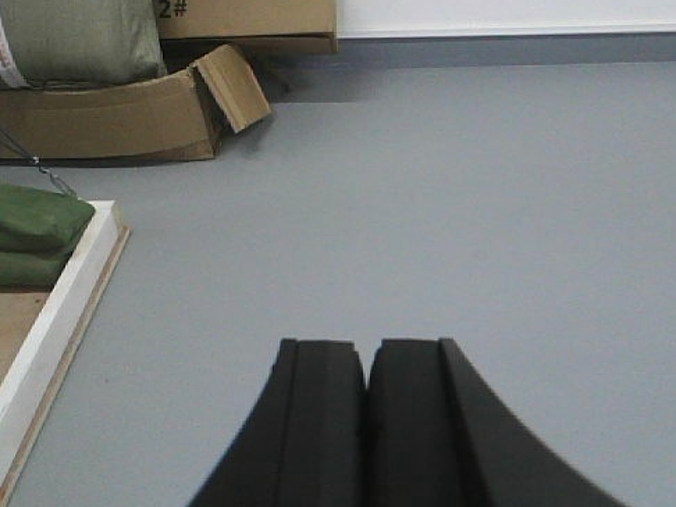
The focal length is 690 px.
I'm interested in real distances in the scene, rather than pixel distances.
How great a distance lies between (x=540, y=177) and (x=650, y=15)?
84.3 cm

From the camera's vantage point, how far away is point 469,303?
1423 mm

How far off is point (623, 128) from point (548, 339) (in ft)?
2.920

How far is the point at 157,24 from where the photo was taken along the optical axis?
6.208ft

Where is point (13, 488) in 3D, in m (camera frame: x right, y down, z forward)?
(-0.514, 0.372, 1.150)

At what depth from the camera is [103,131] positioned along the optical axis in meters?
1.789

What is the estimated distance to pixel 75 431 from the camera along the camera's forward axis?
123.2 cm

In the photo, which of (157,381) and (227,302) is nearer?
(157,381)

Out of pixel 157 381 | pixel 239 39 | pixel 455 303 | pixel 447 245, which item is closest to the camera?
pixel 157 381

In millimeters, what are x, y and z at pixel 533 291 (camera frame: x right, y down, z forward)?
(411, 79, 1442)

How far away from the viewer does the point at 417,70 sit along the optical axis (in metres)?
2.279

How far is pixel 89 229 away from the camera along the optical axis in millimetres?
1510

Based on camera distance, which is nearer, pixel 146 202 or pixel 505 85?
pixel 146 202

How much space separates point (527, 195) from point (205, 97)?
0.876m

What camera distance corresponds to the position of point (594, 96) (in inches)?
81.76

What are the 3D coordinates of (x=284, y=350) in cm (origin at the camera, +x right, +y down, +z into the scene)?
(-1.1, 2.0, 14.4)

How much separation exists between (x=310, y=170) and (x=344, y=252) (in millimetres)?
357

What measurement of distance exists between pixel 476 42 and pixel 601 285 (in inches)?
43.20

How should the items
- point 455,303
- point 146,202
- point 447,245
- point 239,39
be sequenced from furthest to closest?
1. point 239,39
2. point 146,202
3. point 447,245
4. point 455,303

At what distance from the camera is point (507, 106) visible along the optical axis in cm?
205.4

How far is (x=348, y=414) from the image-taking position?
4.38 inches

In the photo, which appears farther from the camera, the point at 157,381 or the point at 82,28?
the point at 82,28

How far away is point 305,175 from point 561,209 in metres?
0.658
